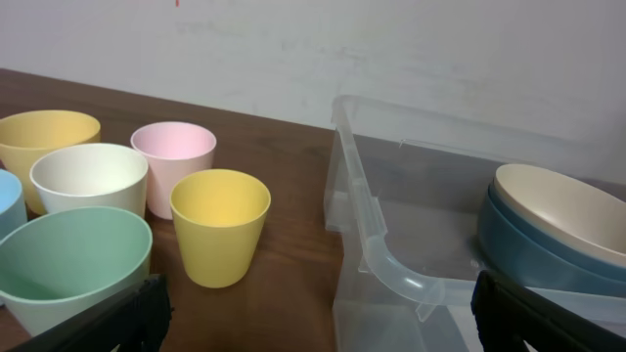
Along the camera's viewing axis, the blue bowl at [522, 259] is 31.8cm out.
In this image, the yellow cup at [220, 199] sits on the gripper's left.
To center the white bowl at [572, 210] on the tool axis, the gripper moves 32.1cm right and 13.9cm down.
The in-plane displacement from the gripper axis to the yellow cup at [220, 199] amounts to 8.7cm left and 7.6cm down.
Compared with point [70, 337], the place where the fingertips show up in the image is higher.
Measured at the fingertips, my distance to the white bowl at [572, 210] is 43.8cm.
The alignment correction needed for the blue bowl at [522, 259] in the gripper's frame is 21.0cm right and 14.3cm down.
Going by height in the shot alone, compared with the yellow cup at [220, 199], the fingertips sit lower.
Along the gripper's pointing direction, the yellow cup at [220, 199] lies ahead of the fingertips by 18.2cm.
